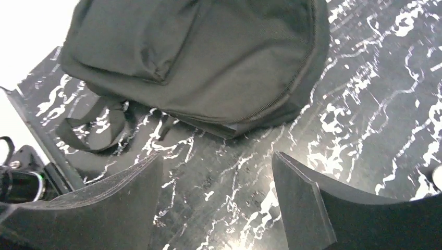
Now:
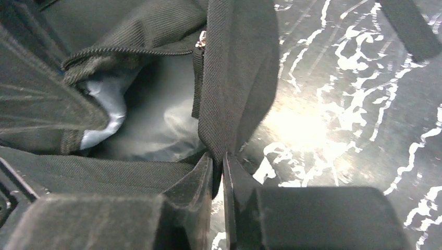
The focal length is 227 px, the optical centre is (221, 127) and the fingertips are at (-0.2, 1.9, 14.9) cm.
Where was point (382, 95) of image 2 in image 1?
[353, 150]
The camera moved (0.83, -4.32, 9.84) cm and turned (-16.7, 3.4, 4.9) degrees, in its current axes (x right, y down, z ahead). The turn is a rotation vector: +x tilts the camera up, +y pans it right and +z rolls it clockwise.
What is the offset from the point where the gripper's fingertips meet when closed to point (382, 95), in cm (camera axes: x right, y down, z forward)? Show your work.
In image 1: (353, 150)
Lens distortion: small
Corrected for the turn = (353, 150) rotated by (16.7, -3.4, -4.9) degrees = (337, 73)
Parallax in x = 337 - 382 = -45 px
Pixels from centre = 337 - 221 = 116 px
Depth = (focal length × move right - pixels from centre × move ahead) / parallax = (227 × 0.83 - 116 × 9.84) / (-45) = (188.41 - 1141.44) / (-45) = -953.03 / (-45) = 21.2 cm
Right of the camera ≈ 15.3 cm
Down from the camera ≈ -3.0 cm
From the fingertips = (right, down, depth) - fingertips = (15.3, -3.0, 21.2) - (-0.2, 1.9, 14.9) = (15.5, -4.9, 6.3) cm
Would closing now pinch that exact spot? no
